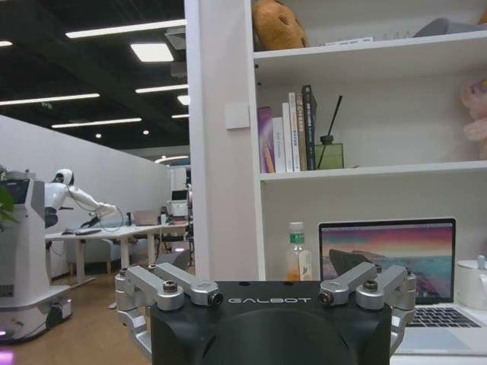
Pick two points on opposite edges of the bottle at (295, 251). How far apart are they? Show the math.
Real size ≈ 5.7 cm
Edges: (288, 251), (308, 251)
Apparent size = 308 - 288 = 20 px
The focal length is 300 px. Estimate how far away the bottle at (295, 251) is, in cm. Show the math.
Distance from the camera = focal length × real size / apparent size = 300 × 5.7 / 20 = 85.5 cm
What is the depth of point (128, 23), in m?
4.461
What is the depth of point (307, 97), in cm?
87.5
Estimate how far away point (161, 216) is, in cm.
472.7
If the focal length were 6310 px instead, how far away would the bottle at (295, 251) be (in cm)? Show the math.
Distance from the camera = focal length × real size / apparent size = 6310 × 5.7 / 20 = 1798.3 cm
